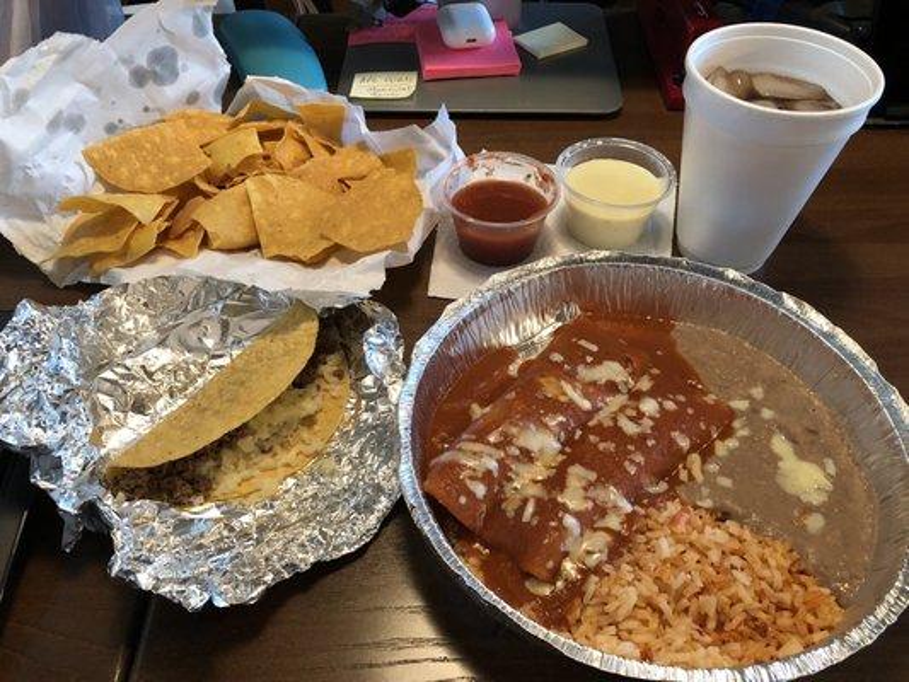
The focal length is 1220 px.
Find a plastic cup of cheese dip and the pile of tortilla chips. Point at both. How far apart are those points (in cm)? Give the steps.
Plastic cup of cheese dip: at (611, 190), depth: about 71.2 cm
Pile of tortilla chips: at (243, 188), depth: about 71.6 cm
Offset across the image: about 21.6 cm
Depth offset = 71.6 - 71.2 = 0.4 cm
Distance = sqrt(offset across the image^2 + depth offset^2) = sqrt(21.6^2 + 0.4^2) = 21.6 cm
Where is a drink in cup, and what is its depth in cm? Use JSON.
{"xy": [763, 133], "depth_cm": 61.7}
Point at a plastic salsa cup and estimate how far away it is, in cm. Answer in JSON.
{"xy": [498, 205], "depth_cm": 70.3}
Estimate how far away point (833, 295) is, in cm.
68.1
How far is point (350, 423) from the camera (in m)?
0.632
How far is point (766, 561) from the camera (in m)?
0.554
